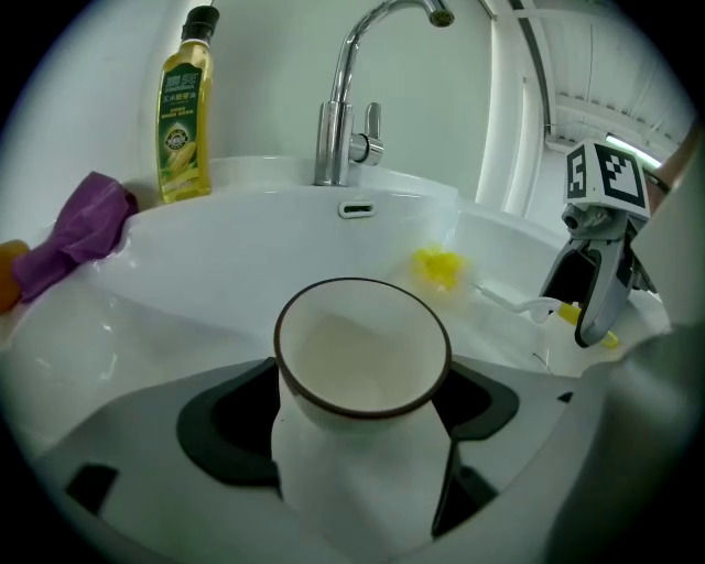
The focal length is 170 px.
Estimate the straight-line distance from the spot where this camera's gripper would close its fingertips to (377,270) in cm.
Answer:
14.5

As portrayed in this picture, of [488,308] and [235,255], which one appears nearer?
[235,255]

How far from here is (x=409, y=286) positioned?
25.7 cm

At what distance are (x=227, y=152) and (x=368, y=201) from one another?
0.32 metres

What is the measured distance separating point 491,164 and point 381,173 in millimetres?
1235

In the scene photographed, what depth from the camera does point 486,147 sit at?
77.5cm

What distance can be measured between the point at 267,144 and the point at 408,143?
44.6cm

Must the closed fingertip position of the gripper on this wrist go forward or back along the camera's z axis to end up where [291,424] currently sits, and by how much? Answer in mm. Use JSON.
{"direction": "back", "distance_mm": 22}

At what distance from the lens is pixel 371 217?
0.21m

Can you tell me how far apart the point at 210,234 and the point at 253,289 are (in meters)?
0.06

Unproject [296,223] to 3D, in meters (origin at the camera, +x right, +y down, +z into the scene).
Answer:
(-0.055, -0.054, 0.151)

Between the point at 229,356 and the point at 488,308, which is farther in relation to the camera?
the point at 488,308

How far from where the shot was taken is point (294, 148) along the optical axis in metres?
0.30

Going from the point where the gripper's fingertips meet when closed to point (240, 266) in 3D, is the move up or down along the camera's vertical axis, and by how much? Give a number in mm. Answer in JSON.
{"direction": "up", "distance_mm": 65}

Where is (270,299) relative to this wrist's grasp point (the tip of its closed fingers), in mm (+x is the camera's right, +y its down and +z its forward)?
(-91, -34, 44)

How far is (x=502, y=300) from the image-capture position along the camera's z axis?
0.25 meters

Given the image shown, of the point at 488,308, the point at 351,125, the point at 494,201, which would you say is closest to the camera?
the point at 351,125

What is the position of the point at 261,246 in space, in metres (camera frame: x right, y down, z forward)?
(-0.083, -0.030, 0.136)

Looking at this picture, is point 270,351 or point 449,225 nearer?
point 270,351

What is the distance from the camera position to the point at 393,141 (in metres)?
0.42

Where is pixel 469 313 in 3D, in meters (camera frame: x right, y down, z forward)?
(0.179, 0.053, 0.227)

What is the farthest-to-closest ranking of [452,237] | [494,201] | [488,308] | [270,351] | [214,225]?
[494,201] → [452,237] → [488,308] → [270,351] → [214,225]

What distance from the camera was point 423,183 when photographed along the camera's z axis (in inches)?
14.60

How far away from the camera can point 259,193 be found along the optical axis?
12.3 centimetres

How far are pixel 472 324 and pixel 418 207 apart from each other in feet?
0.67

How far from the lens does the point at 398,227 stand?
0.790 feet

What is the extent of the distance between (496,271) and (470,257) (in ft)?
0.20
